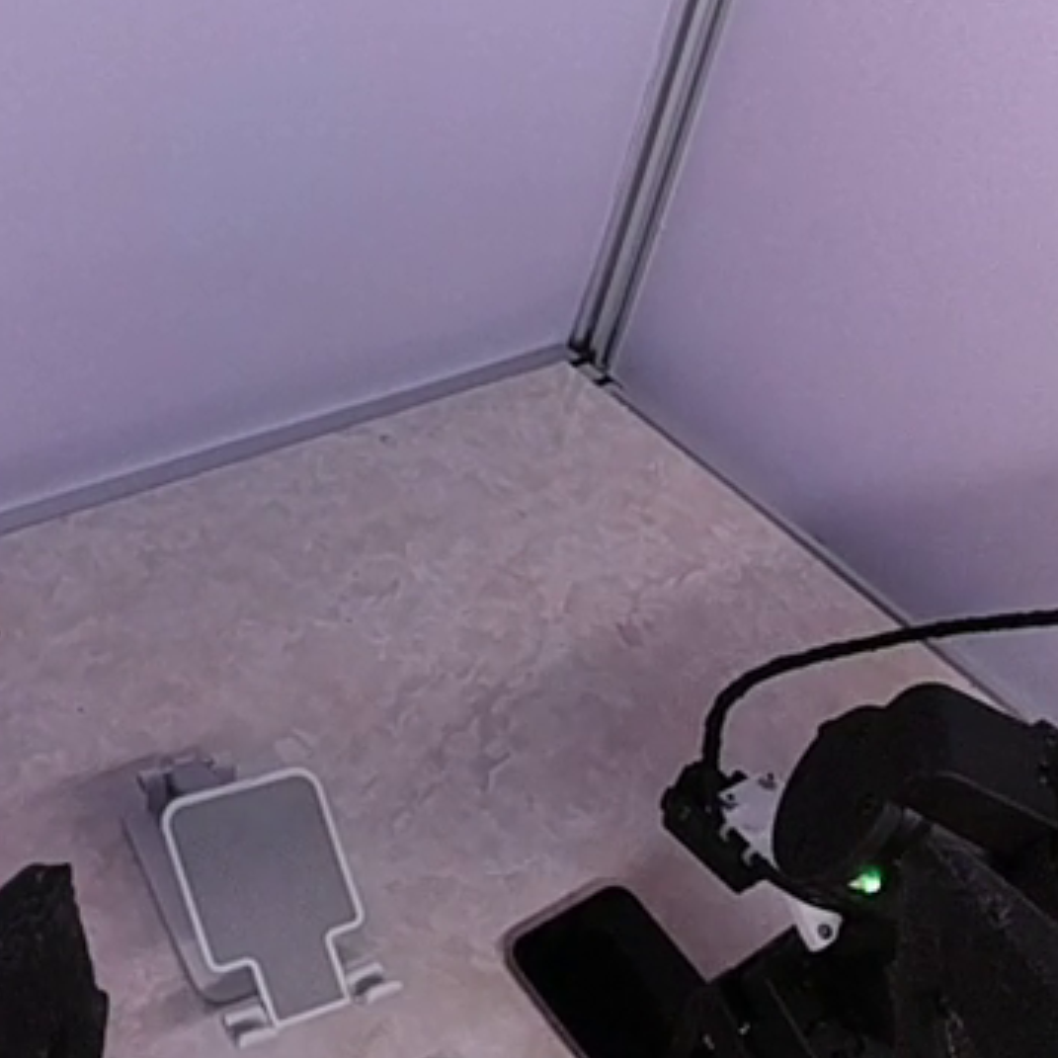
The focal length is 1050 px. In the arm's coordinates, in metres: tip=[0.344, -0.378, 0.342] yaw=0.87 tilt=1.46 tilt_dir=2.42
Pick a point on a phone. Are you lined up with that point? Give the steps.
Phone: at (606, 973)
Spot straight below the gripper: below the picture
Gap right in the picture ≈ 0.129 m
Gap up in the picture ≈ 0.161 m
Picture right, in the arm's axes = (cos(yaw), sin(yaw)) = (cos(0.87), sin(0.87)) = (0.645, 0.764)
Picture up, in the arm's axes = (-sin(yaw), cos(yaw)) = (-0.764, 0.645)
Move = gap right × picture right + gap up × picture up = 0.129 × (0.645, 0.764) + 0.161 × (-0.764, 0.645) = (-0.040, 0.202) m
New position = tip + move = (0.344, -0.378) + (-0.040, 0.202) = (0.304, -0.176) m
Length of the move = √((-0.040)² + 0.202²) = 0.206 m
Lined up (within 0.02 m)? 0.206 ≥ 0.02, so no
